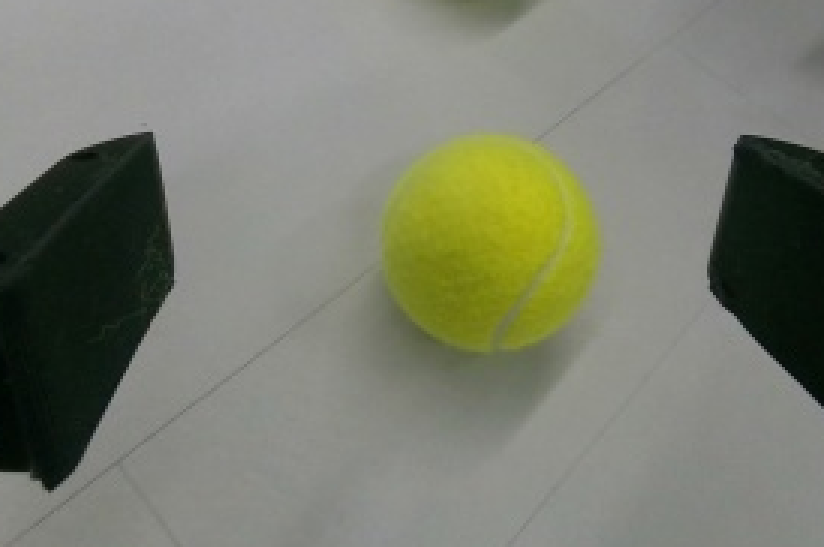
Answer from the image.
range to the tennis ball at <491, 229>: 173 millimeters
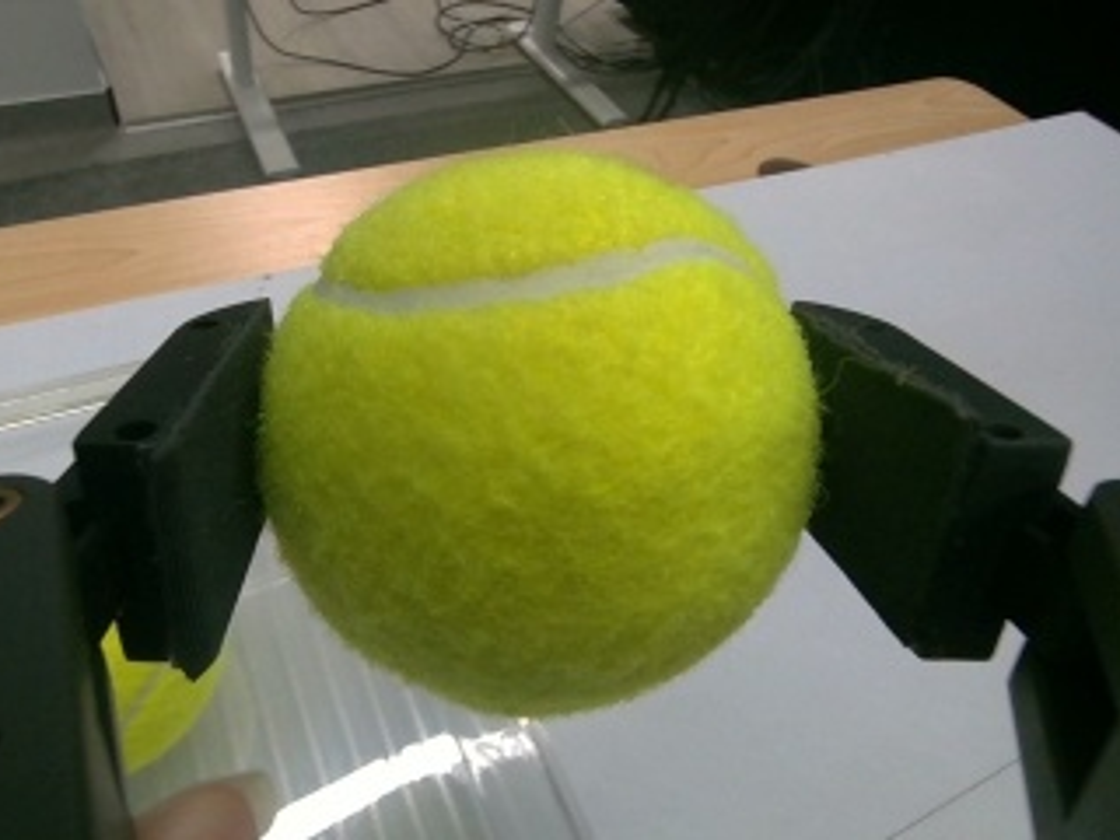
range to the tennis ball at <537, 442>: 75 millimeters
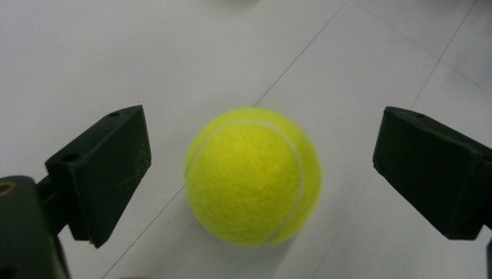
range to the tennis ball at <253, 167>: 96 millimeters
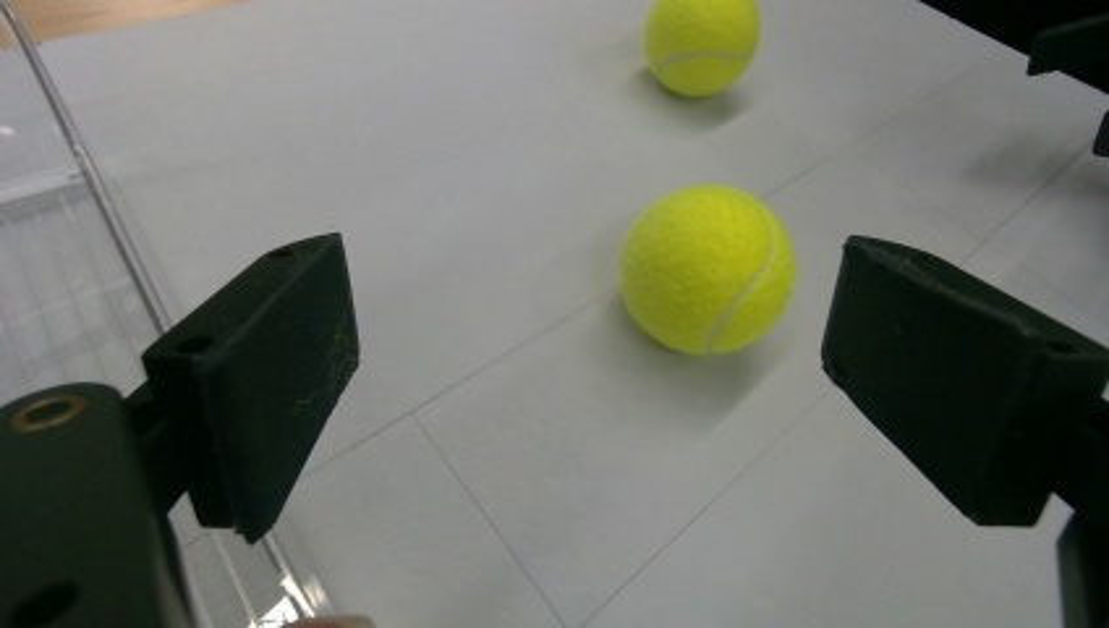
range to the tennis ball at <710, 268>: 194 millimeters
